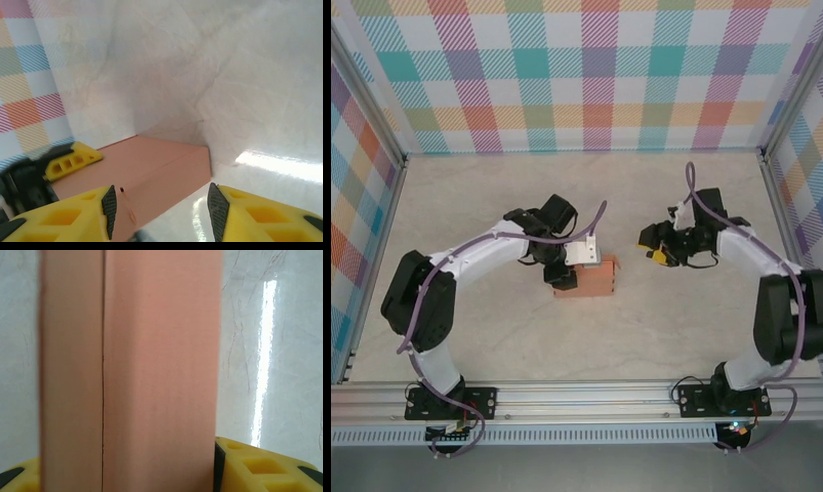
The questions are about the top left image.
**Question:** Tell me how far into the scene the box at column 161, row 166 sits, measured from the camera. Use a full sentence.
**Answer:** Along the camera's viewing axis, the box at column 161, row 166 is 183mm out.

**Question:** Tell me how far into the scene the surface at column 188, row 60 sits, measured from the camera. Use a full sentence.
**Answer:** Along the camera's viewing axis, the surface at column 188, row 60 is 195mm out.

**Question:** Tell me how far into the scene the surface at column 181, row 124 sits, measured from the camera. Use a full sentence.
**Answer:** Along the camera's viewing axis, the surface at column 181, row 124 is 235mm out.

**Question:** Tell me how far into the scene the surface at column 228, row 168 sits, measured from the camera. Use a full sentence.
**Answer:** Along the camera's viewing axis, the surface at column 228, row 168 is 200mm out.

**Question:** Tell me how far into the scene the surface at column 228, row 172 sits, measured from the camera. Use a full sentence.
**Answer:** Along the camera's viewing axis, the surface at column 228, row 172 is 201mm out.

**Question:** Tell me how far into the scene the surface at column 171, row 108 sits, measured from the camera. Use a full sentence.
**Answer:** Along the camera's viewing axis, the surface at column 171, row 108 is 239mm out.

